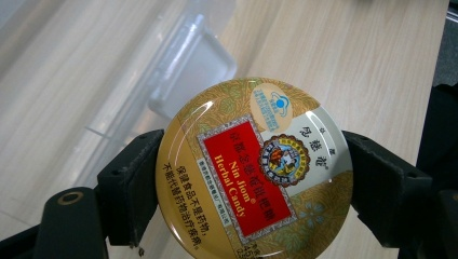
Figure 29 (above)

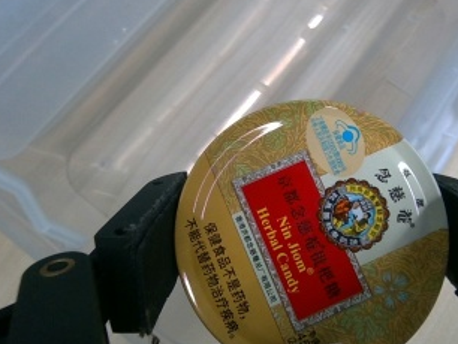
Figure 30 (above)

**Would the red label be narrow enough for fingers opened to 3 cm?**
yep

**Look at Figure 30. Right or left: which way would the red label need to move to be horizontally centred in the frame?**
left

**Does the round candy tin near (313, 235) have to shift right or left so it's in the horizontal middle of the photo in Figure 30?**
left

